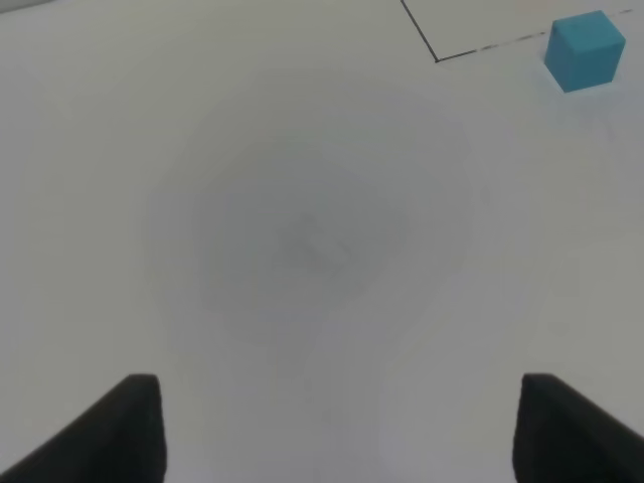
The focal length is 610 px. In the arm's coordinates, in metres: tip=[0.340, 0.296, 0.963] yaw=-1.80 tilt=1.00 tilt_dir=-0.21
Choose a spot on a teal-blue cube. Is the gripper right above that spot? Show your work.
Teal-blue cube: at (587, 44)
Where the gripper would land: below the image
Gap right in the image ≈ 0.174 m
Gap up in the image ≈ 0.306 m
Image right, in the arm's axes = (cos(yaw), sin(yaw)) = (cos(-1.80), sin(-1.80)) = (-0.227, -0.974)
Image up, in the arm's axes = (-sin(yaw), cos(yaw)) = (0.974, -0.227)
Move = gap right × image right + gap up × image up = 0.174 × (-0.227, -0.974) + 0.306 × (0.974, -0.227) = (0.259, -0.239) m
Target = tip + move = (0.340, 0.296) + (0.259, -0.239) = (0.599, 0.057) m
Length of the move = √(0.259² + (-0.239)²) = 0.352 m
Lined up (within 0.02 m)? 0.352 ≥ 0.02, so no
